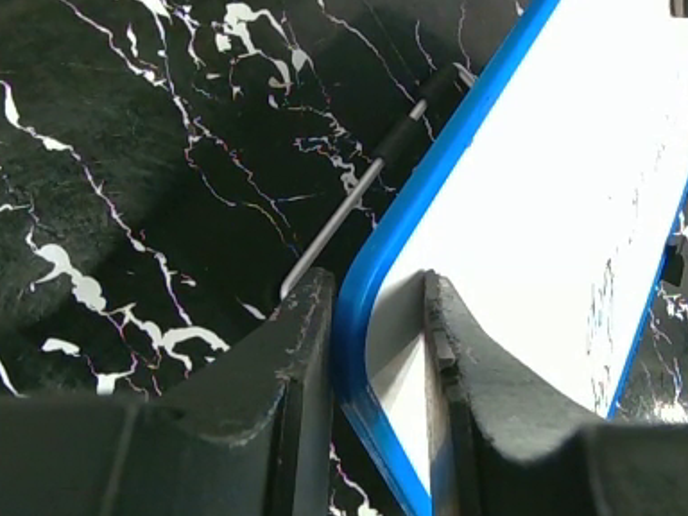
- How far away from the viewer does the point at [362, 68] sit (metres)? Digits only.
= 0.311
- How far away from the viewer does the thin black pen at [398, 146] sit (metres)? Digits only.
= 0.316
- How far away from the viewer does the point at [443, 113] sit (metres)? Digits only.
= 0.332
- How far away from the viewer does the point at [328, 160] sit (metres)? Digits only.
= 0.297
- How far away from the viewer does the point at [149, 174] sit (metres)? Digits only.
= 0.258
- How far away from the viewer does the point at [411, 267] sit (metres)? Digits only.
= 0.139
